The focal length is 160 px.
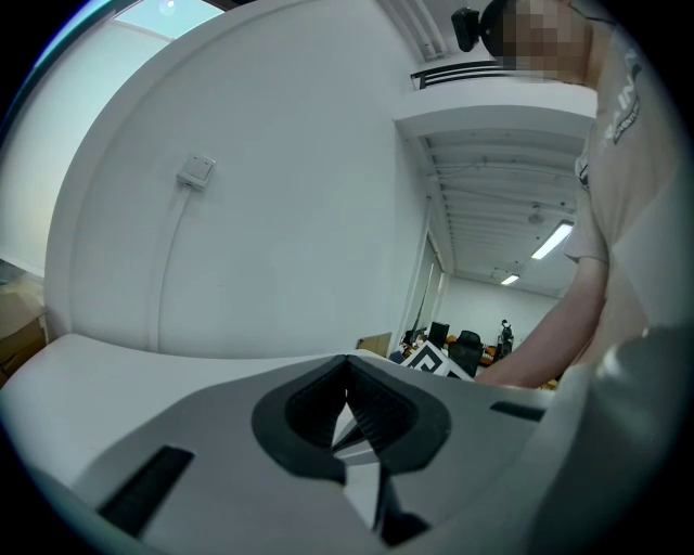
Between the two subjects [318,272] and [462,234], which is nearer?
[318,272]

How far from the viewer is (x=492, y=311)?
3.194m

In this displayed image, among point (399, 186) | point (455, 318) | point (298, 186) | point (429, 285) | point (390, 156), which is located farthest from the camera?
point (455, 318)

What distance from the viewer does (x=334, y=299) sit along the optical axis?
807 millimetres

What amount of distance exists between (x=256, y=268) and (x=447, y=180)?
2.097 m

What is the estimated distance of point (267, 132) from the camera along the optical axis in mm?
401

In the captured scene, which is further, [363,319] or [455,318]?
[455,318]

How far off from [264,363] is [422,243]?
1773 millimetres

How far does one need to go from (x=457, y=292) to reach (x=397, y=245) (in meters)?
3.544

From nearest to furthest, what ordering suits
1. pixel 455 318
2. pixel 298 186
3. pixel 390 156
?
pixel 298 186
pixel 390 156
pixel 455 318

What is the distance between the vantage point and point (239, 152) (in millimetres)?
363

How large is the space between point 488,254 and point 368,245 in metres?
3.231

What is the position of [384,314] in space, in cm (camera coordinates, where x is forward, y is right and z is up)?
(129.6, 30.6, -30.8)

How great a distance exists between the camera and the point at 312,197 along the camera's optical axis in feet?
1.961

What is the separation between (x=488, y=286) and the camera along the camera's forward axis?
3372mm

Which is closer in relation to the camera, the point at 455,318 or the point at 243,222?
the point at 243,222

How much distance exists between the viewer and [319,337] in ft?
2.523

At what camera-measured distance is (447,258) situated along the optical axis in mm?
3361

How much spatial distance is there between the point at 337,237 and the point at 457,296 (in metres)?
4.186

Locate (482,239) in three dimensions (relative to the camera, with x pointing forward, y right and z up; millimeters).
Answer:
(2309, 2323, 659)

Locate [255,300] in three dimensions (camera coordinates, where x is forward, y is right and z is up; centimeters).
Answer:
(50.6, -30.7, -7.9)

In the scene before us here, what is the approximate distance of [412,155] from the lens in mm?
1234

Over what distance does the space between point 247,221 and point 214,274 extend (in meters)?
0.187
